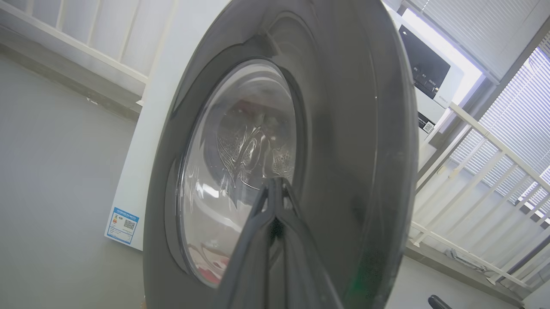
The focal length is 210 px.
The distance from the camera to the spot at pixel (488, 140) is 5 feet.
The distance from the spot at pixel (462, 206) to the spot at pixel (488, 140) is 2 feet.
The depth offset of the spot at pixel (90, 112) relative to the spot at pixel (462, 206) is -2 feet.
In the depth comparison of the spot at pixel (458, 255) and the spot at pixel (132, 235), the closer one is the spot at pixel (132, 235).
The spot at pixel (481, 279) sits 6 feet from the camera.
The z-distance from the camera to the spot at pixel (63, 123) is 3 feet.
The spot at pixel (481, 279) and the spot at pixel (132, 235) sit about 9 feet from each other.
